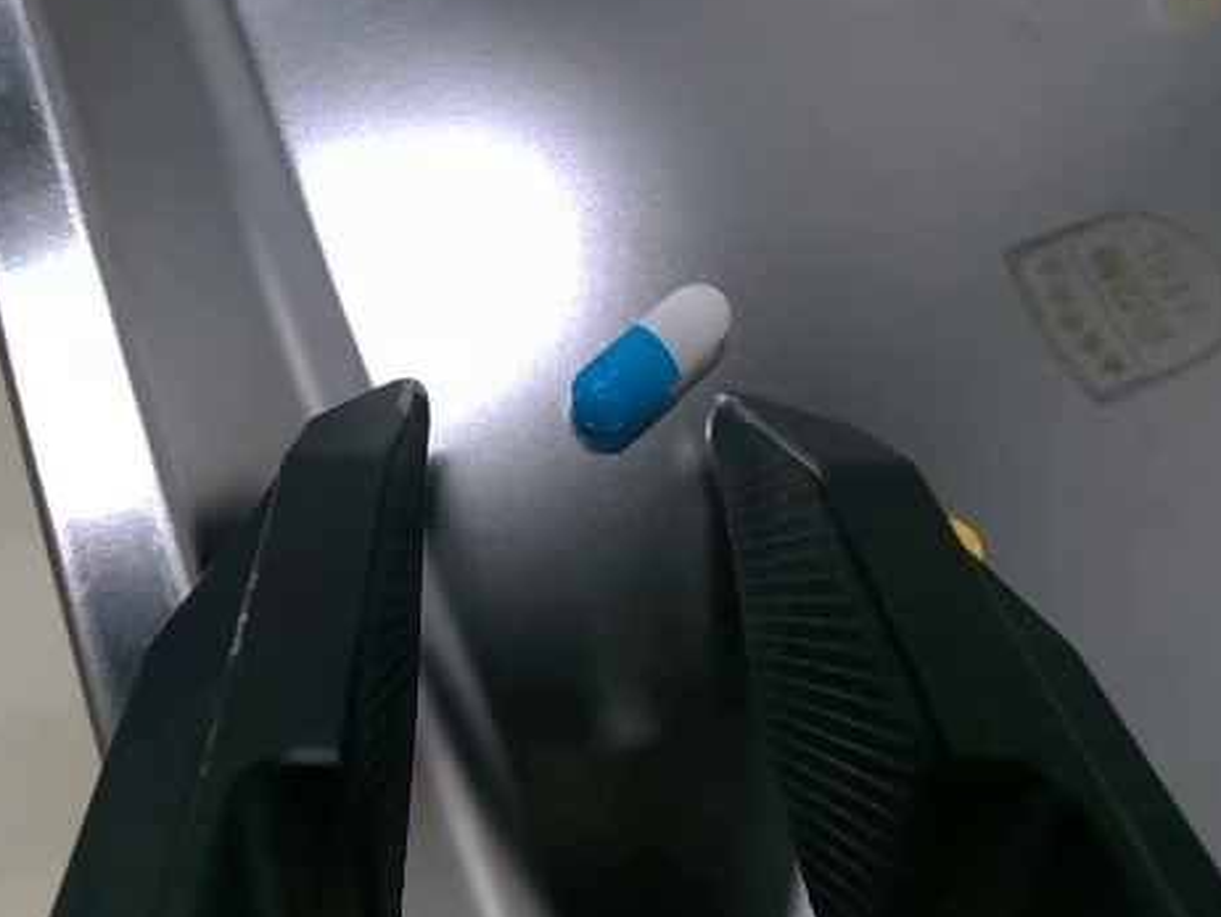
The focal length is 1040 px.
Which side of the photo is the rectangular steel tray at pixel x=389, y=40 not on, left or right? right
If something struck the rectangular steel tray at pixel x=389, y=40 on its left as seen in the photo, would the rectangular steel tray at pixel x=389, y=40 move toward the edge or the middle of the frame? the middle
